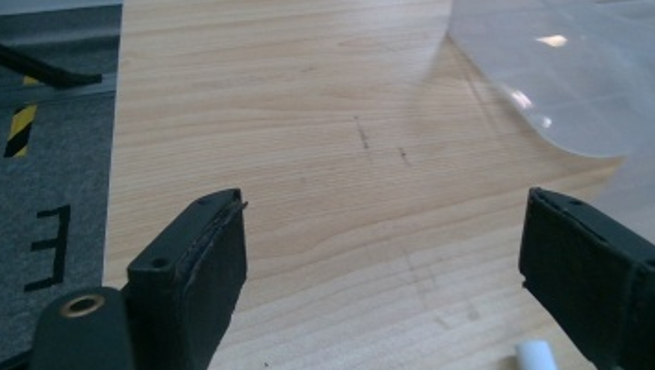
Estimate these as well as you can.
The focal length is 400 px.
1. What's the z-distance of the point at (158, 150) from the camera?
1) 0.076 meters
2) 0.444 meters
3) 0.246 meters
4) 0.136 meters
3
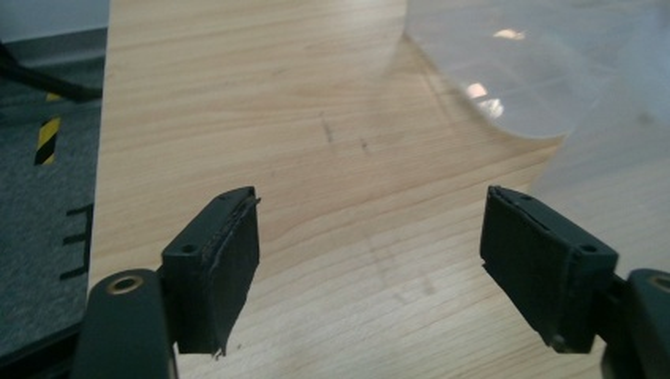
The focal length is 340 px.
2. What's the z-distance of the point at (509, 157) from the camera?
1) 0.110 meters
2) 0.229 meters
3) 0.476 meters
2
